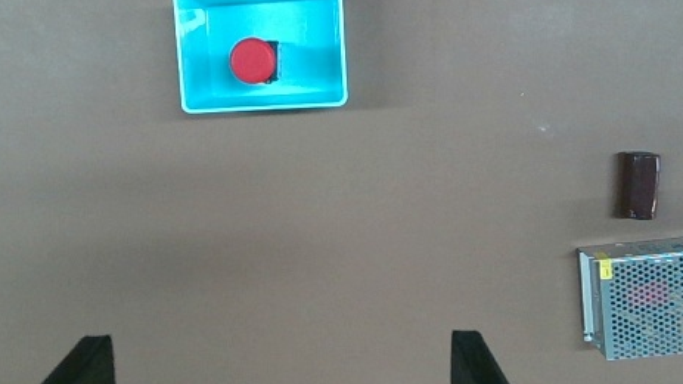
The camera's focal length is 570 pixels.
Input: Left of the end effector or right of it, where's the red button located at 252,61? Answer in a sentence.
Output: To grasp the red button located at 252,61, the jaws have to slide left.
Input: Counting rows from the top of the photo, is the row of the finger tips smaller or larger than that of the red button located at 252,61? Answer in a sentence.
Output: The row number is larger for the finger tips.
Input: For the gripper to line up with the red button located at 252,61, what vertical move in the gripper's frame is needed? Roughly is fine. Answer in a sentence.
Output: According to the wrist camera, the red button located at 252,61 sits relative to the claw's center line at 9 centimetres up.
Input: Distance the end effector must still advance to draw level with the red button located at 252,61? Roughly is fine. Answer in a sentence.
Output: The along-axis distance from the fingertips to the red button located at 252,61 works out to 30 centimetres.
